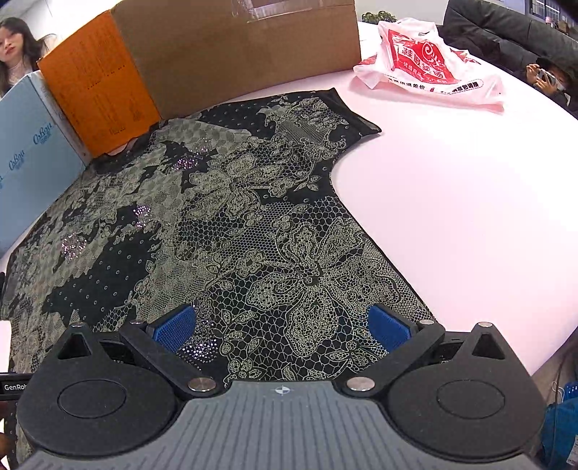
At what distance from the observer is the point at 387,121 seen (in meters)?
0.307

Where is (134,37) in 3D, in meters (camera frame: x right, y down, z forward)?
(-0.252, -0.355, 0.316)

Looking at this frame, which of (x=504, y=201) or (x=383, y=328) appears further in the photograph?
(x=504, y=201)

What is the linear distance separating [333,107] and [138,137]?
1.212 ft

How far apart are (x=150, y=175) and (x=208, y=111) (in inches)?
6.61

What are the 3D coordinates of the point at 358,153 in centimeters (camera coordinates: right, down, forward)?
(8.6, -9.7, 27.8)

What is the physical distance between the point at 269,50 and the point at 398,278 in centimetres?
44.8

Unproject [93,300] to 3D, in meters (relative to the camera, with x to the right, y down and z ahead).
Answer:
(-0.202, 0.063, 0.238)

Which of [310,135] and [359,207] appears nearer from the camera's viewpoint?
[359,207]

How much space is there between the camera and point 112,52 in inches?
13.48

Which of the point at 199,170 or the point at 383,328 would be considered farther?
the point at 199,170

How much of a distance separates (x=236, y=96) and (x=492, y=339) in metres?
0.529

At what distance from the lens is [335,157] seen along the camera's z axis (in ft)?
0.895

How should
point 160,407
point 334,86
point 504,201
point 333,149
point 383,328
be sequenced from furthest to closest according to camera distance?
point 334,86, point 333,149, point 504,201, point 383,328, point 160,407

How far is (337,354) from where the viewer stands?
0.157 m

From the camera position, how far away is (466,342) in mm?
66

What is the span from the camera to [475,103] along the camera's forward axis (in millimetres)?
298

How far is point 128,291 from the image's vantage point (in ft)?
0.766

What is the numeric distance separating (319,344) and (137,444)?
142 millimetres

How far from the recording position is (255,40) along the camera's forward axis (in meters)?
0.380

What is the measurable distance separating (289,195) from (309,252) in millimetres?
70

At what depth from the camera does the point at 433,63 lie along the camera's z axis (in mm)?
361

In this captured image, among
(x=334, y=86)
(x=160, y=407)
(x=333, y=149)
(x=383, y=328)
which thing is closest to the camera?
(x=160, y=407)
